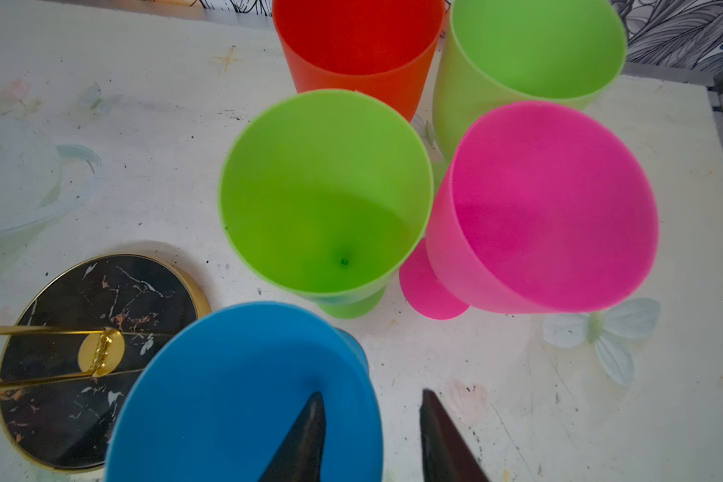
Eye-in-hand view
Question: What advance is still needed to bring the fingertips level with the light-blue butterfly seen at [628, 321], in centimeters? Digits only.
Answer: 14.1

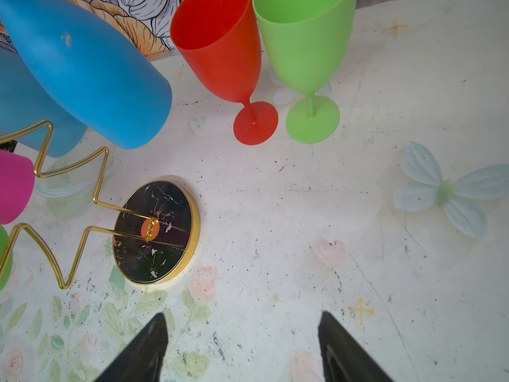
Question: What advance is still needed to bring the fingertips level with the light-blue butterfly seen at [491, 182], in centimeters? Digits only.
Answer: 14.9

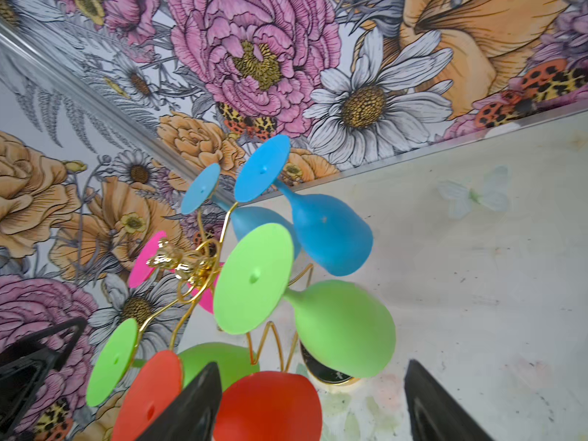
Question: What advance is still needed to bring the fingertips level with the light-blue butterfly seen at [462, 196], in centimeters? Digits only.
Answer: 34.8

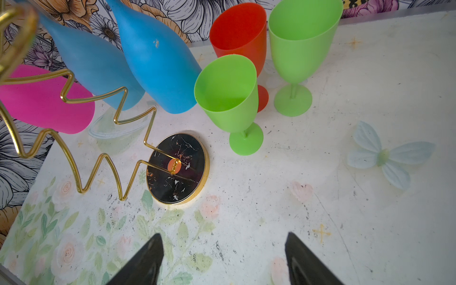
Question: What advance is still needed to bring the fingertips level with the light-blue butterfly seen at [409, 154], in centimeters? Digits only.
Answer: 16.1

